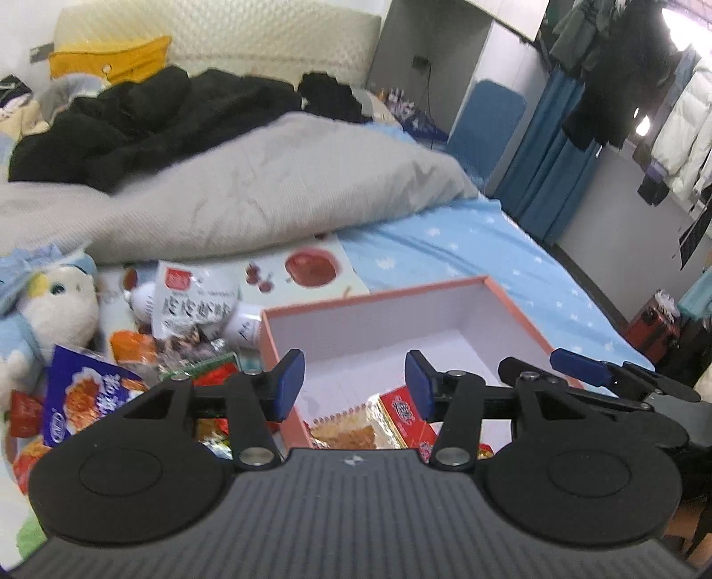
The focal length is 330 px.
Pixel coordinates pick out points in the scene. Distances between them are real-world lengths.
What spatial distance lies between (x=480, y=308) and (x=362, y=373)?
0.688ft

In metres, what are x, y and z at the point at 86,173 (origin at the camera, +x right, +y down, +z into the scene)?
(-0.507, -0.199, 0.452)

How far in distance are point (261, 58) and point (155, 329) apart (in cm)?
164.1

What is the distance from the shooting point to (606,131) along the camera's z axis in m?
1.044

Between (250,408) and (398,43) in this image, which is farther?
(398,43)

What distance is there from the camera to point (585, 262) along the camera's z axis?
6.499 ft

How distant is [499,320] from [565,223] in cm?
209.7

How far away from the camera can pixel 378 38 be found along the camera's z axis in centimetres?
160.3

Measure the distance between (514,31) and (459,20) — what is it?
333 mm

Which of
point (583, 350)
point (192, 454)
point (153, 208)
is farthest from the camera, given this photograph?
point (583, 350)

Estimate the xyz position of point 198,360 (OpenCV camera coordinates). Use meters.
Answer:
(-0.176, 0.091, 0.335)

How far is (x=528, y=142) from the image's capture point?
2072 mm

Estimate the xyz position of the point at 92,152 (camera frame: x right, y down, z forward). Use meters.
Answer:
(-0.508, -0.244, 0.459)

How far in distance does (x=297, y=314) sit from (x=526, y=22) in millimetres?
2133

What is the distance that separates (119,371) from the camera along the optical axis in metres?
0.293

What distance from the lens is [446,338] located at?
1.717 feet

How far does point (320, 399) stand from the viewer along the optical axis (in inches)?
15.54

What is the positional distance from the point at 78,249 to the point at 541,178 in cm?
252.4

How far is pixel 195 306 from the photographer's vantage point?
37.9cm

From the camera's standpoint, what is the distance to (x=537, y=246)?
0.890 metres

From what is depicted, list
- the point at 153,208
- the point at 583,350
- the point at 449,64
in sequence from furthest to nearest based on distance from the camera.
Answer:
the point at 449,64 → the point at 583,350 → the point at 153,208

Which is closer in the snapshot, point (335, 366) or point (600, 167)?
point (335, 366)

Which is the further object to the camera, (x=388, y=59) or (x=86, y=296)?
(x=388, y=59)
